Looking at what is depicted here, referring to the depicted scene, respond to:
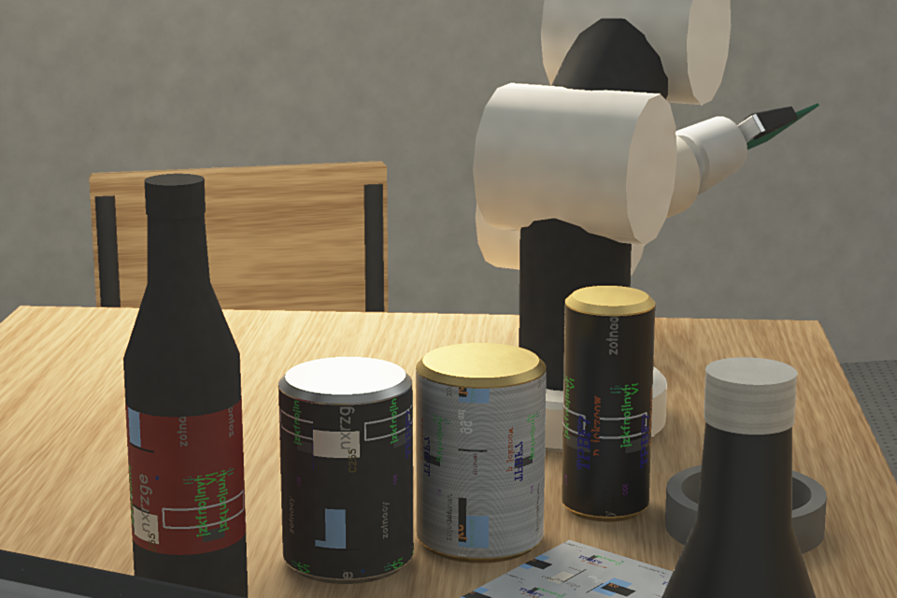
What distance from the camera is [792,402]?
1.910 ft

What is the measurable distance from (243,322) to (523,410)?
536 mm

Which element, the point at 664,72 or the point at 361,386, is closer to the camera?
the point at 361,386

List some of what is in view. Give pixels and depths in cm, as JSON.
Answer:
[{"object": "can", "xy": [480, 451], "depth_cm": 98.0}]

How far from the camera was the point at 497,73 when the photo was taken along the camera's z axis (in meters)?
4.067

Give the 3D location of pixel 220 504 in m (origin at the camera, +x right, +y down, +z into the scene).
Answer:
(-0.117, 0.106, 0.916)

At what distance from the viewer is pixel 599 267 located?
1.167m

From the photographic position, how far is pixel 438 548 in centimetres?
100.5

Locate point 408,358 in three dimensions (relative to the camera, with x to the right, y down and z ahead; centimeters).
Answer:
(-3.1, 4.6, 137.7)

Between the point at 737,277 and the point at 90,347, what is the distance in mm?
3087

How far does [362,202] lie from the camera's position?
2.556 m

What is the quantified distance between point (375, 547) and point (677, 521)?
7.21 inches

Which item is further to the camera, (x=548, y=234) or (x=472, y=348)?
(x=548, y=234)

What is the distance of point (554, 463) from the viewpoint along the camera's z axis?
1.154 meters

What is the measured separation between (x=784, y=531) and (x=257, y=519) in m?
0.527

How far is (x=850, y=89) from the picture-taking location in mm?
4263

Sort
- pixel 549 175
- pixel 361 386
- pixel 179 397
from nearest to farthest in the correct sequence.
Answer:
1. pixel 179 397
2. pixel 361 386
3. pixel 549 175

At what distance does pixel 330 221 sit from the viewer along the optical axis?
2554mm
